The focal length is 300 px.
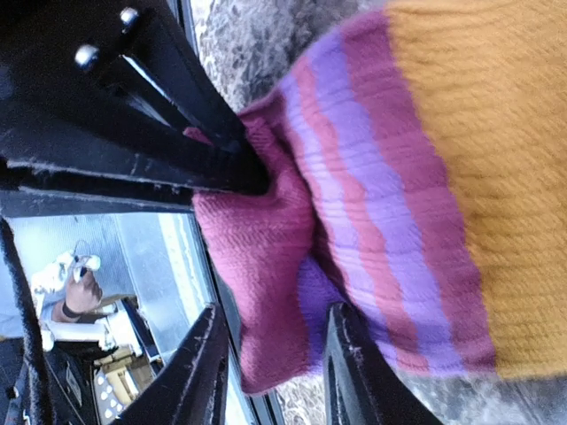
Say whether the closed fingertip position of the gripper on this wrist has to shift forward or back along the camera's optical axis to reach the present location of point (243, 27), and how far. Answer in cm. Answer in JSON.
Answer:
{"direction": "forward", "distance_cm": 2.3}

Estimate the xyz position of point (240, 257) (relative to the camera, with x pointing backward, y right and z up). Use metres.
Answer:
(-0.080, -0.009, -0.012)

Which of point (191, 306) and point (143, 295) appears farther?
point (143, 295)

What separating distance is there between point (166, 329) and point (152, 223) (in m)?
0.195

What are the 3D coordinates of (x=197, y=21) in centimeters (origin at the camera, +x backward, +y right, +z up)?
(-13.2, -4.0, 9.9)

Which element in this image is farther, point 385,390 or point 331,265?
point 331,265

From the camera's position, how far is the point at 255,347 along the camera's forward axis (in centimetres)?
8.2

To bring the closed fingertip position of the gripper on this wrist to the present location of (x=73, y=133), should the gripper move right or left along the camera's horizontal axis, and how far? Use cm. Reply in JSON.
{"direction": "left", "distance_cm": 3.7}

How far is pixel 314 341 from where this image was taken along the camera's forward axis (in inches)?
3.63

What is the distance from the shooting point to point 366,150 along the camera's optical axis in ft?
0.183

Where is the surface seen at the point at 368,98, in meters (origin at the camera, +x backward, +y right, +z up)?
(-0.050, 0.017, 0.021)

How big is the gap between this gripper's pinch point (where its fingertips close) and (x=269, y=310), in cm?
0.4

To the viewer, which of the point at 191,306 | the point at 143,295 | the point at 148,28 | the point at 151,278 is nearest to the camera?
the point at 148,28

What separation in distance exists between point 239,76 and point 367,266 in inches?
3.54

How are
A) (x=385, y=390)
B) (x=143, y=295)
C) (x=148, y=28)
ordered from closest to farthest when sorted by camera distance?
(x=385, y=390)
(x=148, y=28)
(x=143, y=295)

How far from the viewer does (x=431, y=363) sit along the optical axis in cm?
6.3

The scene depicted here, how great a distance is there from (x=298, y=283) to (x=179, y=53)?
75 mm

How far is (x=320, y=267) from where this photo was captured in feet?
0.292

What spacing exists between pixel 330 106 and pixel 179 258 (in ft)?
0.657

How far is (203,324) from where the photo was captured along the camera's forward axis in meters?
0.066

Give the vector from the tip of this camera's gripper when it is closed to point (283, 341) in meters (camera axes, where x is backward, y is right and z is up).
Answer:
(-0.006, 0.002, -0.009)

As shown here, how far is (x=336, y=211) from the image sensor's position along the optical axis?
70 millimetres

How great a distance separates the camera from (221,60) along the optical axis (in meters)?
0.122

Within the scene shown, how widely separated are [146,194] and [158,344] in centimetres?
58.4

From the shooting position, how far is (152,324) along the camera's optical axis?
1.676ft
